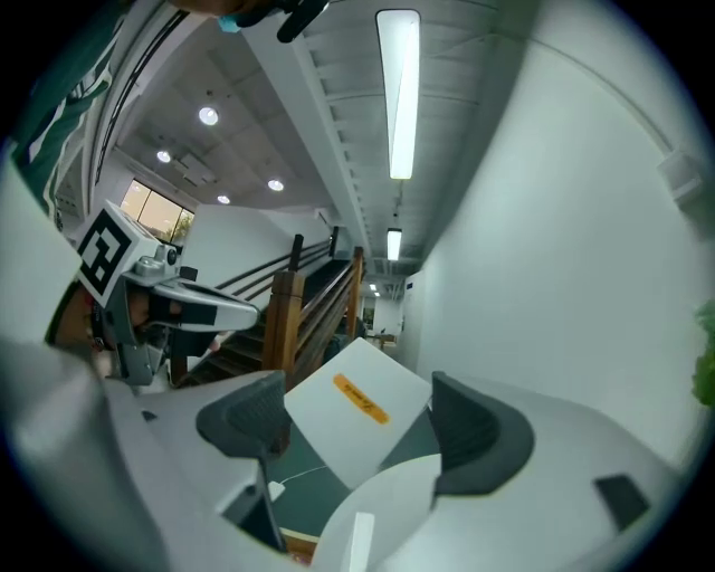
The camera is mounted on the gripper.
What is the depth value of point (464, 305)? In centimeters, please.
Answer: 124.0 cm.
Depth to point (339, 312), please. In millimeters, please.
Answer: 2539 mm.
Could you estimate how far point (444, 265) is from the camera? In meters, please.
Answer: 1.861 m.
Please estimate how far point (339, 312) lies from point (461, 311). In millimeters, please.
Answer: 1728 mm.
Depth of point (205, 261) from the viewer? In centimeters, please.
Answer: 157.2 cm.
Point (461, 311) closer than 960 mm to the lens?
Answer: No.
